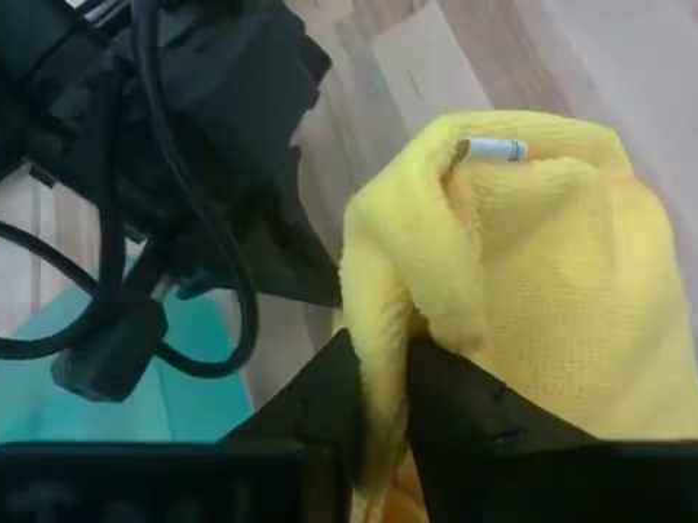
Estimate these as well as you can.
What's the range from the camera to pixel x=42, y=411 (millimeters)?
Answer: 326 millimeters.
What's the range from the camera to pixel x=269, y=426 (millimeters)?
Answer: 62 millimeters.
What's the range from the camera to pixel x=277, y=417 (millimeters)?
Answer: 64 millimeters.
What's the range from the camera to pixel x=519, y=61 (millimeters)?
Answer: 240 millimeters.
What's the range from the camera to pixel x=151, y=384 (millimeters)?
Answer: 289 millimeters.
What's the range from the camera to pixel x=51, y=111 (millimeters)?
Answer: 150 millimeters.
